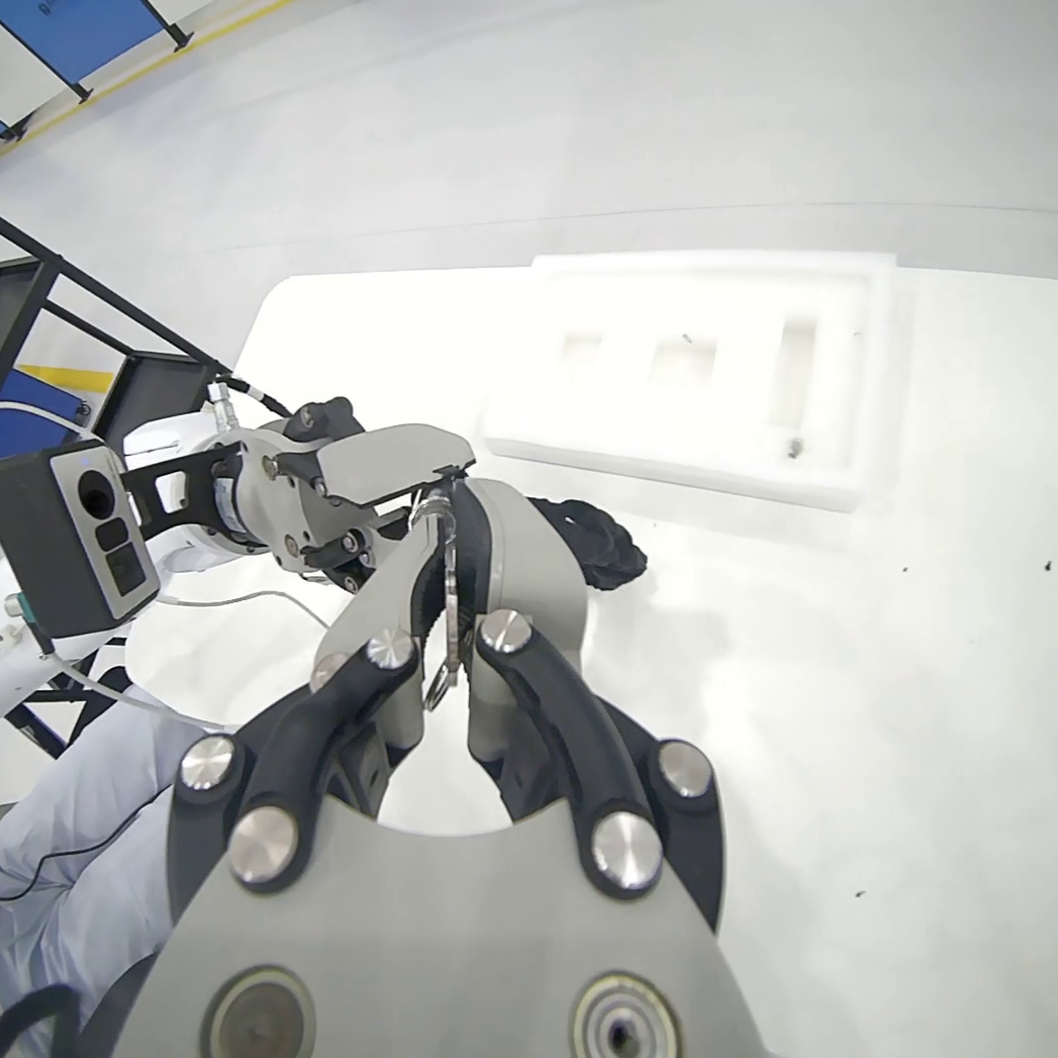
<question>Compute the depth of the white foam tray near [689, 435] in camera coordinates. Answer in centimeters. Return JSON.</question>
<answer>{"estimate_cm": 39.1}</answer>
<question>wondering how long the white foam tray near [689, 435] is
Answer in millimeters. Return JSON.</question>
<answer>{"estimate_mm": 300}</answer>
